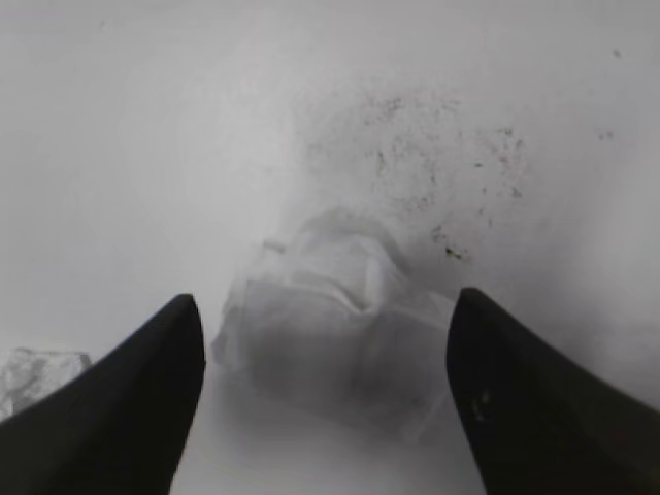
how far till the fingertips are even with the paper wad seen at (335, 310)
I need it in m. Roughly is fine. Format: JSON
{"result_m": 0.01}
